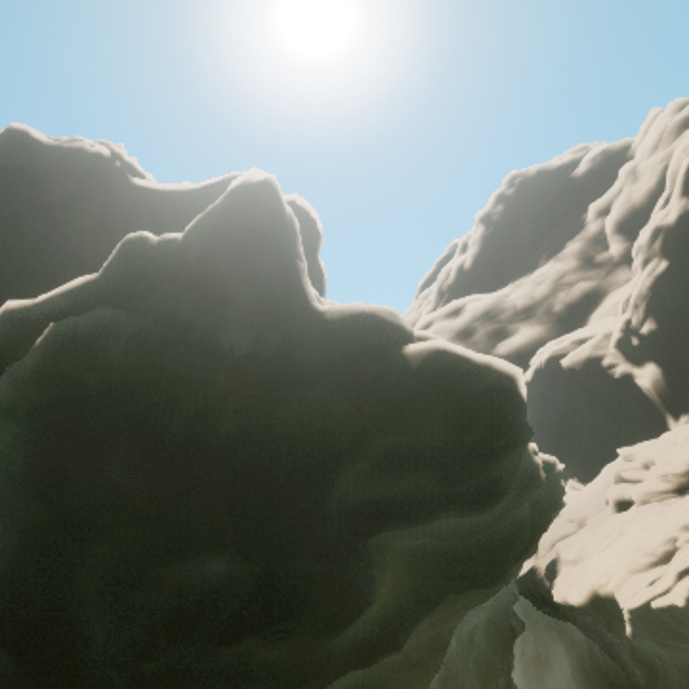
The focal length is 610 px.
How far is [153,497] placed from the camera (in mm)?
9526

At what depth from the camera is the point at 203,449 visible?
9.31 m

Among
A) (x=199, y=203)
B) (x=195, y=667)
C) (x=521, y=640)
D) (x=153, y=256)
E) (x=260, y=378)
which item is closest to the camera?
(x=195, y=667)

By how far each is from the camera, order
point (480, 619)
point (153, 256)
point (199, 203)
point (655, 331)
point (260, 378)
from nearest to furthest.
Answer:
point (260, 378) → point (153, 256) → point (480, 619) → point (199, 203) → point (655, 331)

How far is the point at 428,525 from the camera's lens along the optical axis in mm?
10548

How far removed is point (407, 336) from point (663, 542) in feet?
56.1

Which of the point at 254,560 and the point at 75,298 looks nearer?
the point at 254,560

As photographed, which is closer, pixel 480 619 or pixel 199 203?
pixel 480 619

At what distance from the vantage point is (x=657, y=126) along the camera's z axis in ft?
227

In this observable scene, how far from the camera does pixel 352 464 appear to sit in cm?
929

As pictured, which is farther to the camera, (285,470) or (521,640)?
(521,640)

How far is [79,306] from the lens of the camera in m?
12.1

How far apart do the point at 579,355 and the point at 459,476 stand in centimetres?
4955

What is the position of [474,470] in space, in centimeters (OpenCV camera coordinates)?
(201, 188, 970)

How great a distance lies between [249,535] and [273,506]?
57cm

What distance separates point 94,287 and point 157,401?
3914mm

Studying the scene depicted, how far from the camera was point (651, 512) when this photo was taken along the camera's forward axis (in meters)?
26.9

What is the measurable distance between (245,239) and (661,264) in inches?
1877

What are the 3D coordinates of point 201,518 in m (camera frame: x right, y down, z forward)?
(-2.06, 2.45, 9.26)

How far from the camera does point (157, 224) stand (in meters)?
43.9

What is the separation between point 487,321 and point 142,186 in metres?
48.9

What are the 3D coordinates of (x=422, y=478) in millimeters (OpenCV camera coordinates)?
(1207, 1984, 9645)

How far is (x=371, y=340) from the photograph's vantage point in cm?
1004
